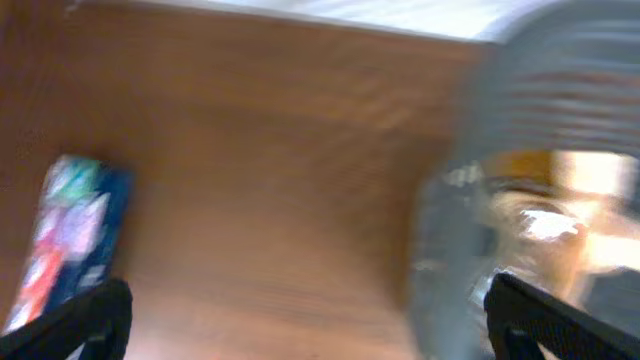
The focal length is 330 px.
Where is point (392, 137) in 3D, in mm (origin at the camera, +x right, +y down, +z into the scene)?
(97, -60, 447)

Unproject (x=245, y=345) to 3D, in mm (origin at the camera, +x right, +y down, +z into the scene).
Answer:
(-98, 211, 414)

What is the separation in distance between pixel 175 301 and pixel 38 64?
41.9cm

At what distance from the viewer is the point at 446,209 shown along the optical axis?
0.407 meters

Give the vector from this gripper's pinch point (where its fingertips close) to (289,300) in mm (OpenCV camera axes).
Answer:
(-41, 121, 325)

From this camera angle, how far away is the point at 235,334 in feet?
1.367

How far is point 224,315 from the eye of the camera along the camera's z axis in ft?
1.381

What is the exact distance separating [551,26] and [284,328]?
557 millimetres

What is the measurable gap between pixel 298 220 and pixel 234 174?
0.110 meters

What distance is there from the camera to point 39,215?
1.490 feet

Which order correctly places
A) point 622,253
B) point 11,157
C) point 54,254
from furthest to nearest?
point 11,157
point 54,254
point 622,253

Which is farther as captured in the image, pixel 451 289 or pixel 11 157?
pixel 11 157

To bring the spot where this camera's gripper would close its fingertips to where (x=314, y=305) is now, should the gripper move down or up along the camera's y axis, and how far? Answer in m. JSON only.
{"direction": "down", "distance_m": 0.127}

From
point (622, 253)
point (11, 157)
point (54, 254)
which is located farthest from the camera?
point (11, 157)

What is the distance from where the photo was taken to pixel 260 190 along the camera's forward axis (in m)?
0.444

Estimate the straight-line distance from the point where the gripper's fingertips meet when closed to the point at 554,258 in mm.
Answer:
336

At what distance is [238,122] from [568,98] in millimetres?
459

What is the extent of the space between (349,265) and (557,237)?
0.232 m

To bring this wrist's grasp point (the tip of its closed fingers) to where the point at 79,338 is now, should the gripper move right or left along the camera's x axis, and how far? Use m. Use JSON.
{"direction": "left", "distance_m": 0.050}

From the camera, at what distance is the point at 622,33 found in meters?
0.450

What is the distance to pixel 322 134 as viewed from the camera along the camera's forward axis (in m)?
0.452

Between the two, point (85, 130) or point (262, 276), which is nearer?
point (262, 276)

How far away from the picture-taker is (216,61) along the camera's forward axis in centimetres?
47.8

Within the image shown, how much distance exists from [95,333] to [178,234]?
39.5cm

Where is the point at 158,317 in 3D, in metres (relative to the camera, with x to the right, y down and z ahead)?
(-0.215, 0.180, 0.425)

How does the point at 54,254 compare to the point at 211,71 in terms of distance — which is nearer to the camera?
the point at 54,254

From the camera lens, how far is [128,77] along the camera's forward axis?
0.481 meters
